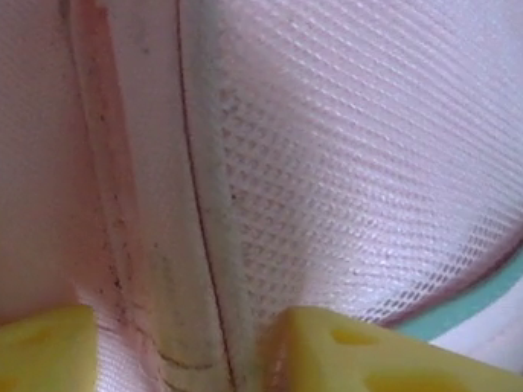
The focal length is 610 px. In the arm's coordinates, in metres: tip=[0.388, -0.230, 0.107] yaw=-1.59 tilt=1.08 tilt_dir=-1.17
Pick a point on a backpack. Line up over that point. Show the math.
Backpack: at (192, 40)
Spot straight below the gripper: (156, 323)
Error right in the picture ~ -0.014 m (as if seen from straight overhead; perspective puts the point's pixel right of the landing spot)
Error up in the picture ~ 0.045 m
Picture right, in the arm's axes = (cos(yaw), sin(yaw)) = (cos(-1.59), sin(-1.59)) = (-0.019, -1.000)
Picture up, in the arm's axes = (-sin(yaw), cos(yaw)) = (1.000, -0.019)
Move = error right * picture right + error up * picture up = -0.014 * (-0.019, -1.000) + 0.045 * (1.000, -0.019) = (0.045, 0.013) m
New position = tip + move = (0.388, -0.230) + (0.045, 0.013) = (0.433, -0.217) m
Distance to move = sqrt(0.045**2 + 0.013**2) = 0.047 m
Lined up to begin with (within 0.02 m)? 0.047 >= 0.02, so no
